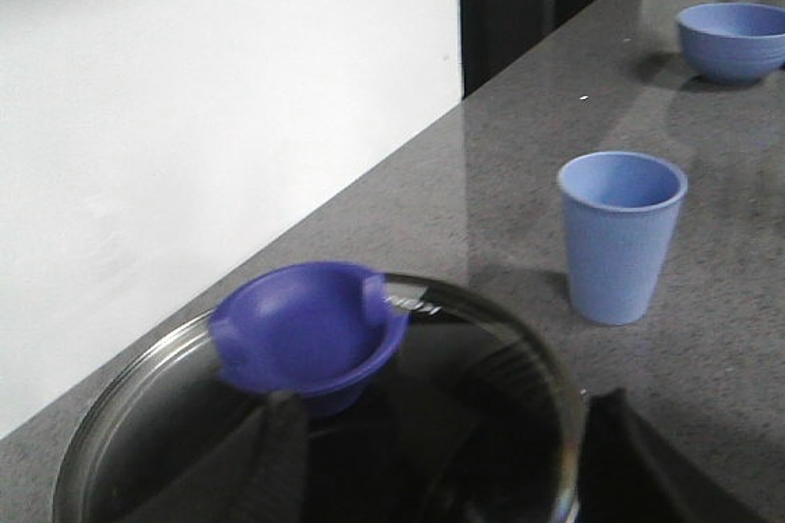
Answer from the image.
Judged by distance to the camera, the blue bowl at 735,43 versus the pale blue ribbed cup at 618,240 is farther.
Answer: to be horizontally centred in the photo, the pale blue ribbed cup at 618,240 moves left.
Toward the blue bowl at 735,43, the pale blue ribbed cup at 618,240 must move in the image in this vertical direction: up.
the way the blue bowl at 735,43 has to move sideways to be horizontally centred in the shot: left.
